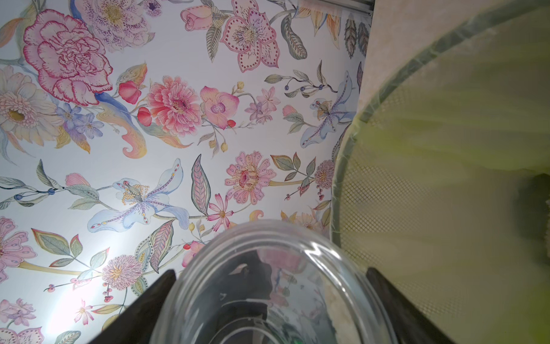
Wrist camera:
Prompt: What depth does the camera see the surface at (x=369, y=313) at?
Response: approximately 0.082 meters

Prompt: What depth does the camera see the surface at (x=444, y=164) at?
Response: approximately 0.196 meters

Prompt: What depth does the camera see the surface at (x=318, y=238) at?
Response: approximately 0.071 meters

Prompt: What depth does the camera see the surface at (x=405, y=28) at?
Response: approximately 0.422 meters

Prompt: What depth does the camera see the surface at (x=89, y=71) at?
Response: approximately 0.424 meters

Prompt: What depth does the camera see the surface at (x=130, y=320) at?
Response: approximately 0.066 meters

